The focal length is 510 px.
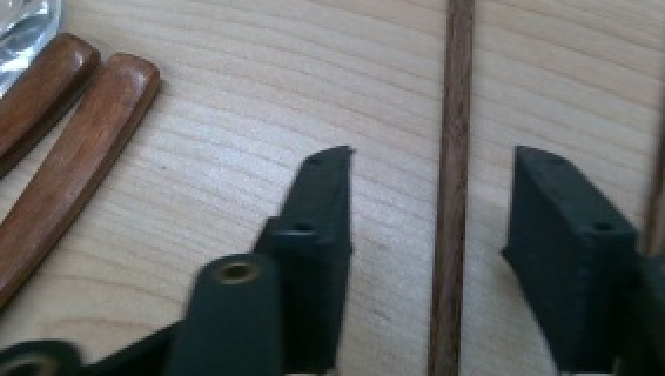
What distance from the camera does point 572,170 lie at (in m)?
0.083

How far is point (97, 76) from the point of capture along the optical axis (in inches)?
5.58

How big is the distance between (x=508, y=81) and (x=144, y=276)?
103 millimetres

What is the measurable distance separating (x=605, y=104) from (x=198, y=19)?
0.383 ft

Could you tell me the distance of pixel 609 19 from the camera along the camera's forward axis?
13.3cm

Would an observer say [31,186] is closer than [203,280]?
No

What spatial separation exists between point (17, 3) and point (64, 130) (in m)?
0.040

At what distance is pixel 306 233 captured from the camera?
0.240 ft

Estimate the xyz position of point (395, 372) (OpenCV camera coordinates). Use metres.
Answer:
(0.014, 0.039, 0.111)

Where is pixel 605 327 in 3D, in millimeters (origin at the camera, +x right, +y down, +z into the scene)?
(39, 20, 70)

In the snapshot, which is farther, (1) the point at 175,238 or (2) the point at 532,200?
(1) the point at 175,238

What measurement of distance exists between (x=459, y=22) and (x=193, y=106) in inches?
3.00

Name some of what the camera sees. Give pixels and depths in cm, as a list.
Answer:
- single dark wooden chopstick (457, 85): 12.9 cm

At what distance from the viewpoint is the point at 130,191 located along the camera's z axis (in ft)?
0.444

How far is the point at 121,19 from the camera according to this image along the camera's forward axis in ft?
0.513

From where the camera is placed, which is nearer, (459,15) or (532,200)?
(532,200)

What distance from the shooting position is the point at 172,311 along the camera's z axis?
123 mm

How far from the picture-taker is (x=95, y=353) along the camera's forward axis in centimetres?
12.2
